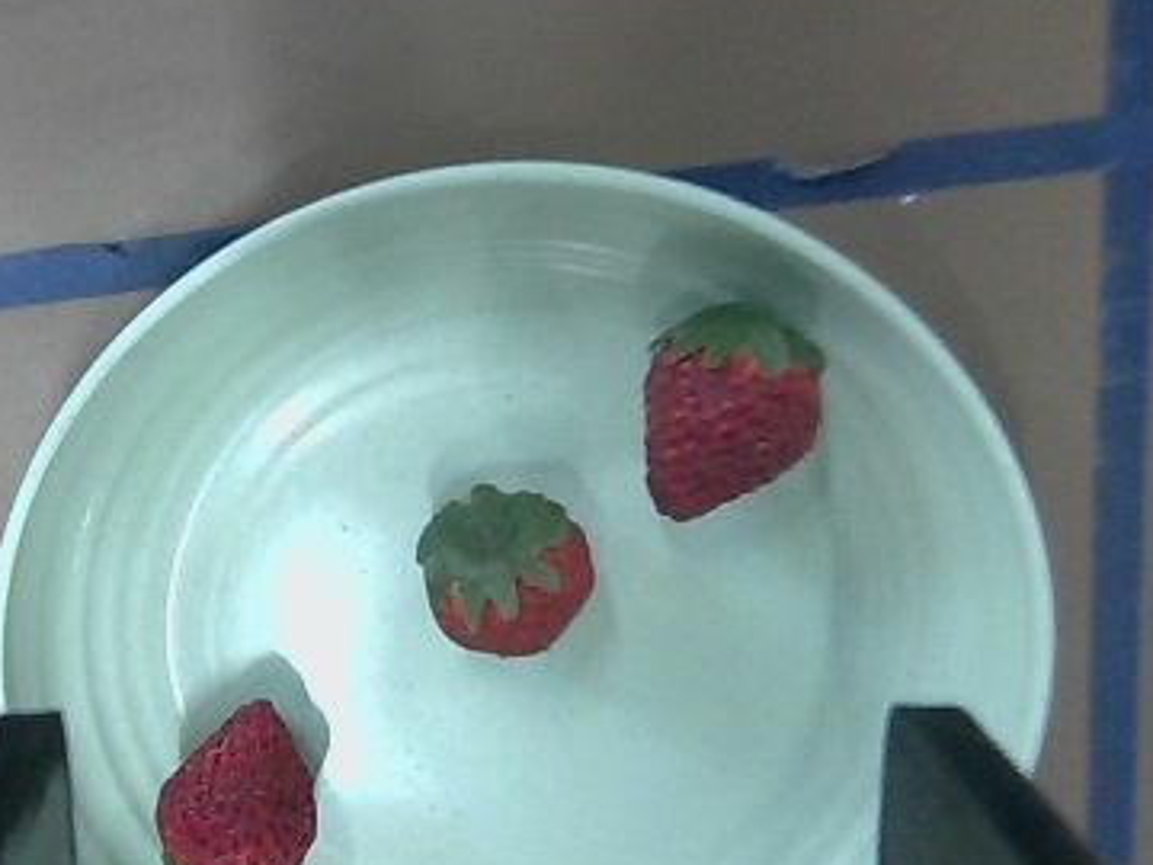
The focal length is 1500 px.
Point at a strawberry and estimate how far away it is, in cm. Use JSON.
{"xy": [731, 392], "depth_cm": 25.3}
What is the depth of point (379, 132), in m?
0.27
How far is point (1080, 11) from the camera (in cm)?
26.3
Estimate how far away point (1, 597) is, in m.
0.27
